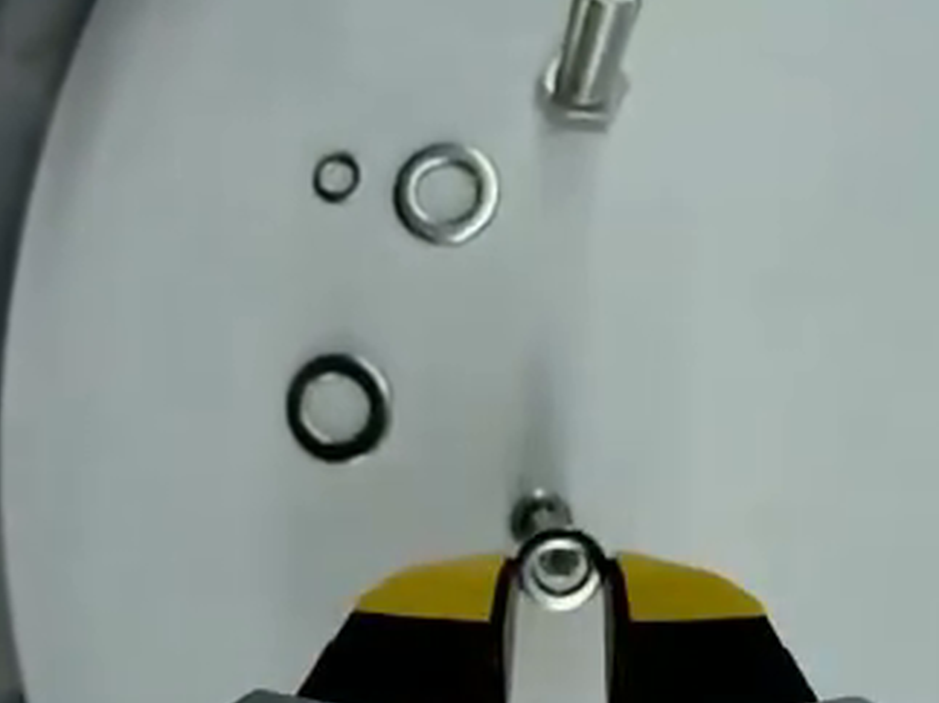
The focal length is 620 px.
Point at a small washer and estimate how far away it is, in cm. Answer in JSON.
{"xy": [443, 158], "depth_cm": 21.2}
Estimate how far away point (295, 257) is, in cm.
20.3
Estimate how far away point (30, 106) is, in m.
0.204
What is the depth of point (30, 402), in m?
0.184
